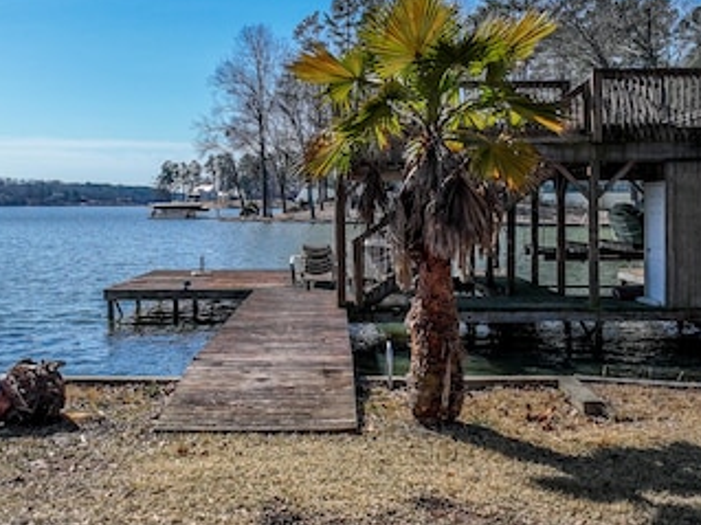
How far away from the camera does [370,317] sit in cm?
1430

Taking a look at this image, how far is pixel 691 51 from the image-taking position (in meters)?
45.1

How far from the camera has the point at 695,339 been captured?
618 inches

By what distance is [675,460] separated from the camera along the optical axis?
21.4 ft

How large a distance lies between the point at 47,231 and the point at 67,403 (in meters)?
65.2

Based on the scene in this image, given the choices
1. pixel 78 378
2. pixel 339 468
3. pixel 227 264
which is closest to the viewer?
pixel 339 468

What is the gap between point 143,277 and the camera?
21.5m

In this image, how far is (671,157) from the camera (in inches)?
512

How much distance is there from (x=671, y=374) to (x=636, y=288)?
282cm

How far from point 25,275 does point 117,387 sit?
74.2 feet

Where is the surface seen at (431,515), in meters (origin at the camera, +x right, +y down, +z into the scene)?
(0.51, 1.59, 5.27)

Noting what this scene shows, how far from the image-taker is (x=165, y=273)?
2250 centimetres

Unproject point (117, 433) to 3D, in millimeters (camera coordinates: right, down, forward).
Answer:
(-2099, 1526, 7383)

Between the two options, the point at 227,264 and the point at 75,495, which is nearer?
the point at 75,495

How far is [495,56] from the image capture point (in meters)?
7.04

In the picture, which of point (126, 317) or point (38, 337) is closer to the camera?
point (38, 337)

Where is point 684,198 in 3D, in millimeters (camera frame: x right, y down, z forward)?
(5451, -1060, 13146)

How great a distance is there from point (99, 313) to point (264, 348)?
11.1 meters

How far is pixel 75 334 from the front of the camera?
17541mm

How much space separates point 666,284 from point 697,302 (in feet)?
1.88

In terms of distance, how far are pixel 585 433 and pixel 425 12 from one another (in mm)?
4001

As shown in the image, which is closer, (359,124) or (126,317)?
(359,124)

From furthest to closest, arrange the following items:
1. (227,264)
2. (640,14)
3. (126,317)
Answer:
(640,14)
(227,264)
(126,317)
